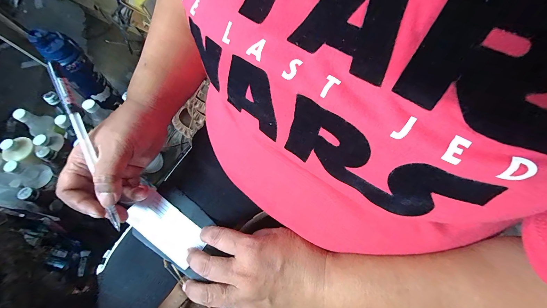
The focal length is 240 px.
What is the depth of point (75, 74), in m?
0.67
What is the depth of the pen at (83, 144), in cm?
23.1
